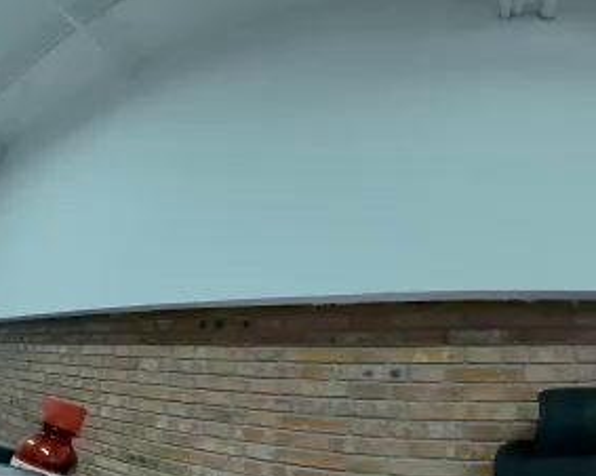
Prompt: Tell me how far it is between the point at (323,325) and the point at (112,215). Report lengths in centimetres. Format: JSON
Response: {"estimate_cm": 101.0}

Prompt: Does the point at (199,116) lie farther from the camera than the point at (514,74)? Format: JSON
Response: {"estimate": true}

Prompt: So how far away from us is the point at (230,260) in this picture, in centimetres? Format: JSON
Response: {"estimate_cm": 102.6}

